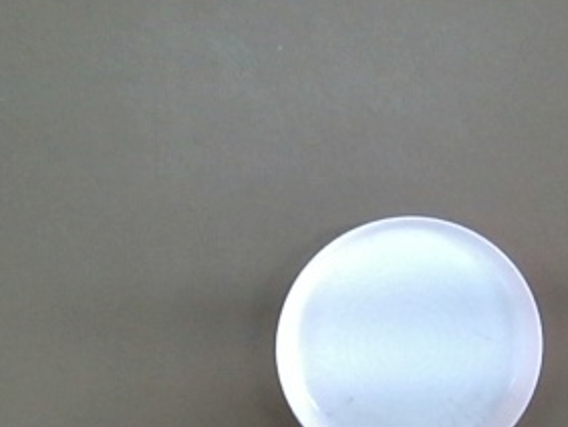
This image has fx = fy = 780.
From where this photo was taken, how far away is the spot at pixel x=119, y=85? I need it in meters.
0.554 m.
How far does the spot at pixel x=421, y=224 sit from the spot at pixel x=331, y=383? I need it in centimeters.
13.1 cm.
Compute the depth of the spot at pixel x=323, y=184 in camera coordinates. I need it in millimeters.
546 mm.
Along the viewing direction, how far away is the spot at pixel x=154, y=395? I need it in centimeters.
56.3 cm.
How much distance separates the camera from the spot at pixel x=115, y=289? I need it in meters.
0.561 m.
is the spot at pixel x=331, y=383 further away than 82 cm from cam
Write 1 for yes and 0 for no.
0
